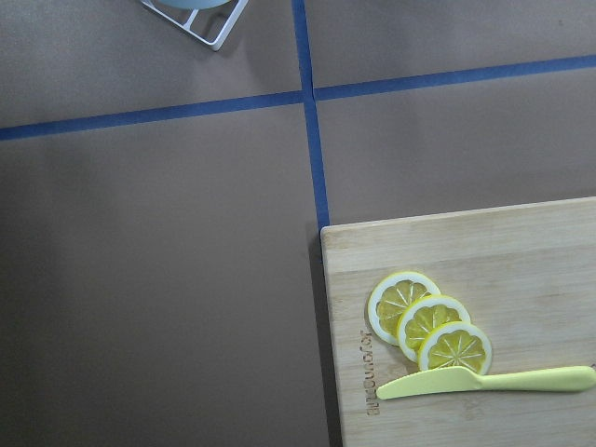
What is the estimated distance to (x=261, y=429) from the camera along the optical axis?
1.209 ft

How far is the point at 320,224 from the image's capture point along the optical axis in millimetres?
359

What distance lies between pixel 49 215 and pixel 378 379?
11.92 inches

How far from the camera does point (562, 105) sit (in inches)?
13.90

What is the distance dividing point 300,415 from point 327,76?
0.931 feet

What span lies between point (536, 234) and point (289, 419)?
0.834 ft

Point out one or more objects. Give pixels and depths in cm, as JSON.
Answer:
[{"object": "pale yellow-green plastic knife", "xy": [484, 380], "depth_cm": 34.5}]

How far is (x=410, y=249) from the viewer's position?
345mm

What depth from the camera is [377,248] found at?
13.60 inches

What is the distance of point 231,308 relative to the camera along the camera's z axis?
36.3cm

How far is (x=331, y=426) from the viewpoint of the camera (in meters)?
0.368

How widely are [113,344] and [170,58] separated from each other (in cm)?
24.2

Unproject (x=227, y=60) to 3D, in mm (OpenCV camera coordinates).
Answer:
(-57, -135, 352)

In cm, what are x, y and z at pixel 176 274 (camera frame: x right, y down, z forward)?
(-10.2, 4.0, 36.2)

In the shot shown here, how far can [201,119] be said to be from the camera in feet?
1.164
